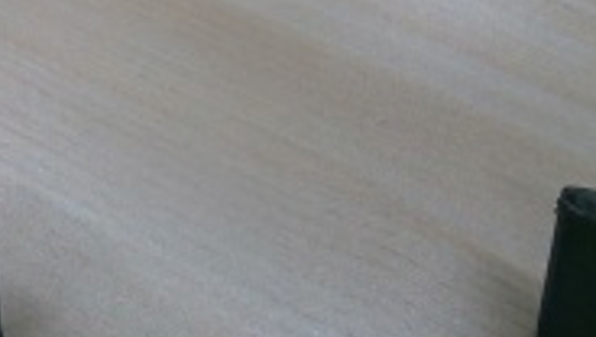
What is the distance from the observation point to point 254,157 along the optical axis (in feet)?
0.387

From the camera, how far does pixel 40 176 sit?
11.1 cm

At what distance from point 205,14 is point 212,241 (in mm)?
46

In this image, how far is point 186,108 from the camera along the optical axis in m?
0.121

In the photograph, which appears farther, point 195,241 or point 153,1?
point 153,1

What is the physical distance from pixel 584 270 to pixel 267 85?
0.201ft

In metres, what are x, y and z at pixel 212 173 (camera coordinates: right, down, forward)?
(-0.014, 0.001, 0.115)

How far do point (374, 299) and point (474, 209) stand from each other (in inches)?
0.92

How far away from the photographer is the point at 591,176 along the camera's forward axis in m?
0.124

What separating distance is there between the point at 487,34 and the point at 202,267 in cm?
7.0

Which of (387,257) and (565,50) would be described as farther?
(565,50)

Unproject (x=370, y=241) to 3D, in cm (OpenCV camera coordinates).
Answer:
(1.1, 1.1, 11.3)

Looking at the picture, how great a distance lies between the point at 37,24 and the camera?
0.126 meters

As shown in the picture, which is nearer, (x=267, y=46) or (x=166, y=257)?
(x=166, y=257)

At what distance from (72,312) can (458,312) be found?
0.058 m

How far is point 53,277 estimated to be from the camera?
10.4 cm

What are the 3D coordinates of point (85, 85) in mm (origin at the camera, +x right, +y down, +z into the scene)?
(-37, -15, 121)

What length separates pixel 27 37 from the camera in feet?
0.408

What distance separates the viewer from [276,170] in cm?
11.7

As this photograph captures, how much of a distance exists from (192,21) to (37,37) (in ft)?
0.095

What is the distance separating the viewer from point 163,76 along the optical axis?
0.405 feet
